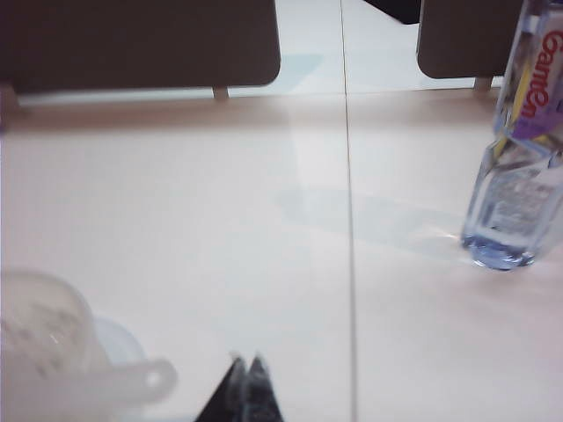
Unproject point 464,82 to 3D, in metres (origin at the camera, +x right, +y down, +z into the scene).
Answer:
(0.277, -0.198, 0.625)

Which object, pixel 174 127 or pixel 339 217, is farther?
pixel 174 127

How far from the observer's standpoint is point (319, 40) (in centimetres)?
83.1

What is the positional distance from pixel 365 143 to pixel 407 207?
0.132 meters

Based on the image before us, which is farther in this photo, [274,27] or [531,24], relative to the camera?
[274,27]

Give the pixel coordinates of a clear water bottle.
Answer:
(518,167)

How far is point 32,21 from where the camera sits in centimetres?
57.9

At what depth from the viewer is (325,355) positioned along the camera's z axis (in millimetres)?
288

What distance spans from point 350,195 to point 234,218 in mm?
126

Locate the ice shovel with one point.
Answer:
(132, 387)

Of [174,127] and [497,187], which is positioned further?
[174,127]

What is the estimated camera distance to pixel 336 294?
12.97 inches

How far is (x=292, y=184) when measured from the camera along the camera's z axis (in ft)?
1.488

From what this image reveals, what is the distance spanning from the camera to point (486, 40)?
534mm

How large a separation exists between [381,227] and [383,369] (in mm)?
147

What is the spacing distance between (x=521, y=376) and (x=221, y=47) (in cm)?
53.1

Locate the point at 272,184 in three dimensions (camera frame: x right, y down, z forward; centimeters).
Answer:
(-1.6, -2.9, 45.6)

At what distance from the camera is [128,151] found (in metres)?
0.536

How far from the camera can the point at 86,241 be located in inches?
15.77

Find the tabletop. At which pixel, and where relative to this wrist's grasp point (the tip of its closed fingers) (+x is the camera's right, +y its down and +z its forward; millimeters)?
(220, 220), offset (-59, -26, 316)
